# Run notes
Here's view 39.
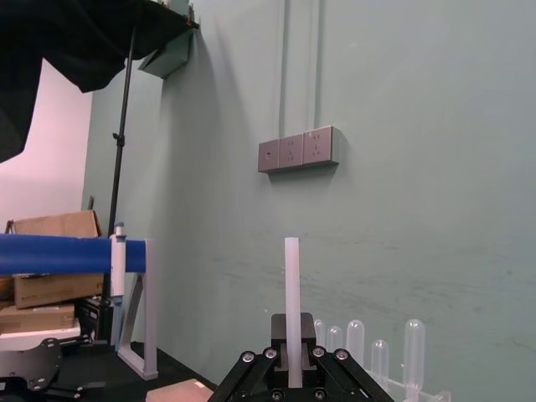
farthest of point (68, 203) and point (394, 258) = Point (68, 203).
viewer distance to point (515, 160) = 0.56 metres.
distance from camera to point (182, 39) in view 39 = 1.42 metres.
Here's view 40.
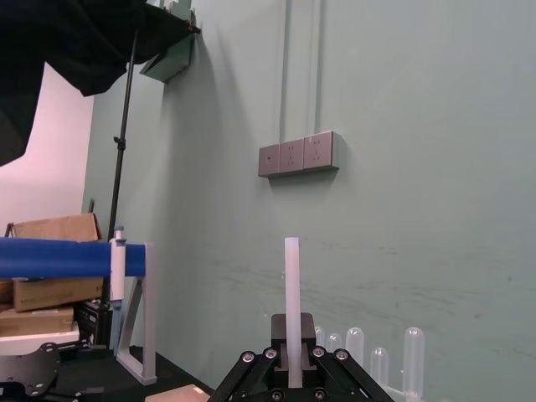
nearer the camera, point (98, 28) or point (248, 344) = Point (248, 344).
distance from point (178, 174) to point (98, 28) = 0.60 metres.
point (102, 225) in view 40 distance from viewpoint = 2.08 metres.
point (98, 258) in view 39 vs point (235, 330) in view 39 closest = Point (98, 258) in view 39.
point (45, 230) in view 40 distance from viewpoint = 1.64 metres.
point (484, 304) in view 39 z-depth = 0.57 metres.
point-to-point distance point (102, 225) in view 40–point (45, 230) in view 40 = 0.44 metres.
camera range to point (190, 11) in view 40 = 1.42 metres.
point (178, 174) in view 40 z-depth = 1.41 metres.
